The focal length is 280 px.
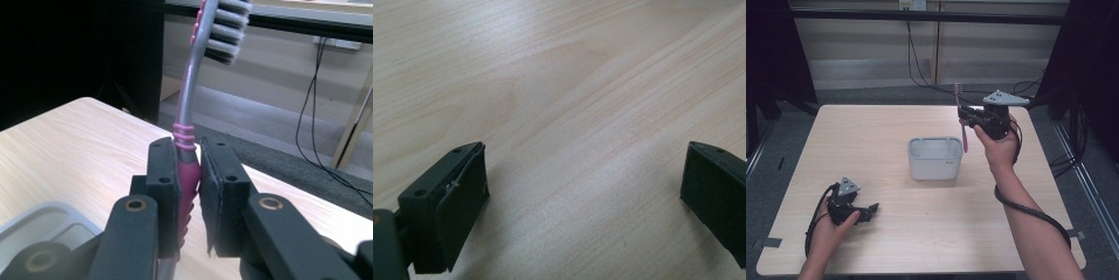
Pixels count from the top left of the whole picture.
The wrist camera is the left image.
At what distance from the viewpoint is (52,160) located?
1.457 feet

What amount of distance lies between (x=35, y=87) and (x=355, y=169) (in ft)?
5.005

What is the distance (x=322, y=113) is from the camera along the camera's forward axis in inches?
53.50

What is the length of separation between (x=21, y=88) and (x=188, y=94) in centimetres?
104.6

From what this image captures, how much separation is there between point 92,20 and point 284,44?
841 mm

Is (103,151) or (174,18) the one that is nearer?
(103,151)

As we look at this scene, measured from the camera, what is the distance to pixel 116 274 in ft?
0.158

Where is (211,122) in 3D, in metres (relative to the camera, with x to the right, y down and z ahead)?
(0.163, -0.120, 1.898)

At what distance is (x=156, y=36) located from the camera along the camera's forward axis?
127.2 cm

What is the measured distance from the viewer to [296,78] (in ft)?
4.386

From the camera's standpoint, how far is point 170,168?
0.083 meters

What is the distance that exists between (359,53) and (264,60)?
1.250 feet

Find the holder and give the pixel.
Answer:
[13,247]

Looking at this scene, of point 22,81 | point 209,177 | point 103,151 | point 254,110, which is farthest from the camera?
point 254,110

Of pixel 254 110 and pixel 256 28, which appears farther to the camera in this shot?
pixel 254 110

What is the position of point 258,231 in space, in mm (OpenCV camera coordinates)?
(17, 21, 66)

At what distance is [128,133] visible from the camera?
512 mm

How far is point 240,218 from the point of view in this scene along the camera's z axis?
0.079 m
